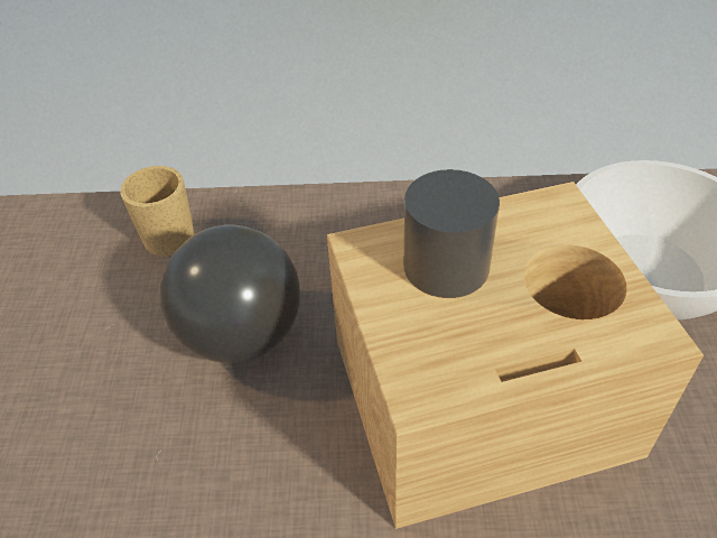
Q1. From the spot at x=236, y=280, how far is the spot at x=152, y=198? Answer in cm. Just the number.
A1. 12.9

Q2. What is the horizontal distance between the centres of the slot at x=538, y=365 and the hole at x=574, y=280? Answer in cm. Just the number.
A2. 4.6

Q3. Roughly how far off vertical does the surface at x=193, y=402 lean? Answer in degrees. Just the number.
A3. 90

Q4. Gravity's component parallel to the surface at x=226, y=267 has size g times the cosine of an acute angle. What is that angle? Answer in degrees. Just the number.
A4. 67

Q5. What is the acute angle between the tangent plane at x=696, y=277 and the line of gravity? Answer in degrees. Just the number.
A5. 90

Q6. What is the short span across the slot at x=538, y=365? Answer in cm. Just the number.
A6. 0.6

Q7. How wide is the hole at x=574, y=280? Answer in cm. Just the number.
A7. 4.0

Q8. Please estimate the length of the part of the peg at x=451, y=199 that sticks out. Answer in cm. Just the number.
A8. 3.6

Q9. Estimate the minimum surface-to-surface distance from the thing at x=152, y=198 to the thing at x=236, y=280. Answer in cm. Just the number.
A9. 4.0

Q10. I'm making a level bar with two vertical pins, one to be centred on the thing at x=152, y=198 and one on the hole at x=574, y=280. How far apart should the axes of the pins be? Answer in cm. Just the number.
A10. 22.9

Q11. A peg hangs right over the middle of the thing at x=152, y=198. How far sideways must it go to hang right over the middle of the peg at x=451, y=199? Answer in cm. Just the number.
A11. 18.1

